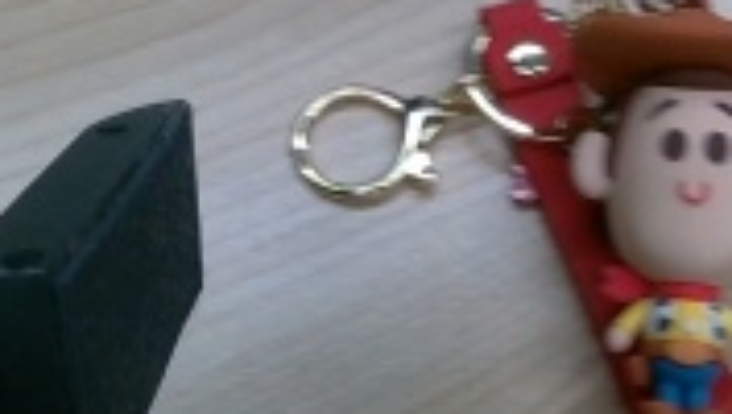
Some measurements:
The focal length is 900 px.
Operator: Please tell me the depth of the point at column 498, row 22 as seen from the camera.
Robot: 169mm
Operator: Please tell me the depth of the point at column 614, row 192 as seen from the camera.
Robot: 145mm
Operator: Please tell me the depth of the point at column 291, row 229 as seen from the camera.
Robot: 163mm
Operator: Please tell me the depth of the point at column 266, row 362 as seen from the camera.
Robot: 153mm
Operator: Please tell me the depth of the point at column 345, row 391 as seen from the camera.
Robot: 151mm
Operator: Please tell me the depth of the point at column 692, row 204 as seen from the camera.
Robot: 136mm
